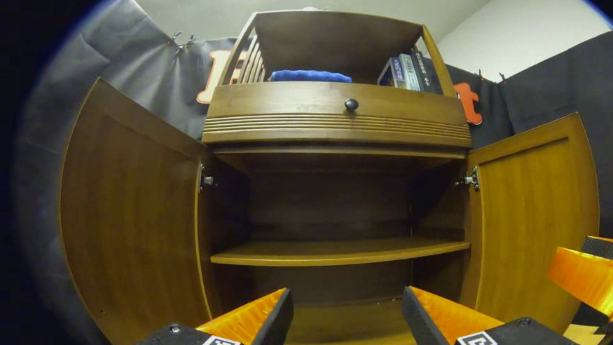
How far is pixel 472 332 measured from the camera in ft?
0.182

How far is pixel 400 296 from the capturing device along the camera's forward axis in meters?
0.627

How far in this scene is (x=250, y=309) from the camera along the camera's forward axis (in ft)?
0.350

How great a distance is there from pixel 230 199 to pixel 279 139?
225 millimetres

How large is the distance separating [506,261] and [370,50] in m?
0.806

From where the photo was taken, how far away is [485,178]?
1.024 feet

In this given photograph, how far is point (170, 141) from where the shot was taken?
0.271 metres

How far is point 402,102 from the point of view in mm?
388

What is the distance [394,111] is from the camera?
1.253 feet

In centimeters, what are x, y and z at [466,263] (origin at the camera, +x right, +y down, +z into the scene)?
(32.7, 21.3, 34.0)

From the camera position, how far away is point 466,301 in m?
0.307

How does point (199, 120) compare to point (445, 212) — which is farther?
point (199, 120)

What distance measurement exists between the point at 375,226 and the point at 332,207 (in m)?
0.158

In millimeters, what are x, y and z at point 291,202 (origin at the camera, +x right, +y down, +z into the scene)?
(-48, 102, 676)

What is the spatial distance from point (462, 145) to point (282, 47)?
681mm

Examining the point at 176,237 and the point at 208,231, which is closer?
the point at 176,237

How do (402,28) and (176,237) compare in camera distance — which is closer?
(176,237)
